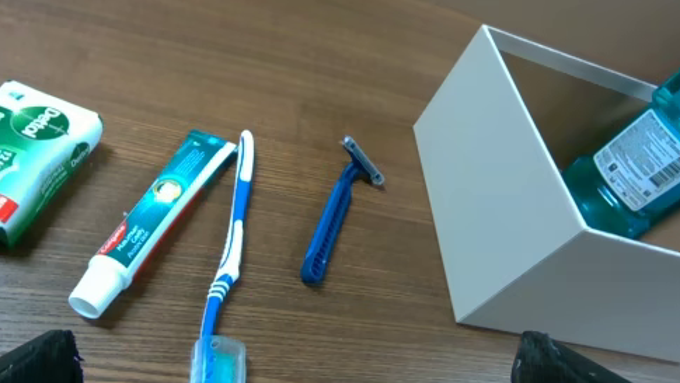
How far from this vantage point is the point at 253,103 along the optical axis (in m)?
0.343

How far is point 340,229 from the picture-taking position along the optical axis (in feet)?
0.973

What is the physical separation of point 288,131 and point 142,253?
0.515ft

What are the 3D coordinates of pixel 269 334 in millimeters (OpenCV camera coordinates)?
(-37, 74, 232)

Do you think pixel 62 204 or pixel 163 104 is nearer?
pixel 62 204

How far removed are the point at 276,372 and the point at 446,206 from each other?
0.166 m

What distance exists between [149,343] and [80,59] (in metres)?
0.213

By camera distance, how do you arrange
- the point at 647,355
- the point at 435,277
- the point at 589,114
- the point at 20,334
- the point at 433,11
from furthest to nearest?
the point at 433,11, the point at 589,114, the point at 647,355, the point at 435,277, the point at 20,334

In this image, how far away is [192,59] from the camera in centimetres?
35.0

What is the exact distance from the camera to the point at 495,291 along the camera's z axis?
0.257 meters

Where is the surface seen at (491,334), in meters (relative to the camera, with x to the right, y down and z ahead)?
(0.092, 0.088, 0.289)

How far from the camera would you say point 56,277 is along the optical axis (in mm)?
206

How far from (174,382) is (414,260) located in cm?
16.7

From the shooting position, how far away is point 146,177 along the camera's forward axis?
0.863 feet

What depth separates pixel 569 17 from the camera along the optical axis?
2.145 feet

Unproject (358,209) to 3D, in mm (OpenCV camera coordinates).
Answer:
(12, 12, 314)

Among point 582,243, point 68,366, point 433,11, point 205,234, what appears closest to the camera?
point 68,366

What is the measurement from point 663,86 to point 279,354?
1.112 ft

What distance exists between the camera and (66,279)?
20.7 centimetres

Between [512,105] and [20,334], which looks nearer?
[20,334]

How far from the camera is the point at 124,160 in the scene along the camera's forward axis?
0.867 ft

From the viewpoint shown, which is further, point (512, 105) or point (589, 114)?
point (589, 114)

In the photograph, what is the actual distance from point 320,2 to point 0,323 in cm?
42.8
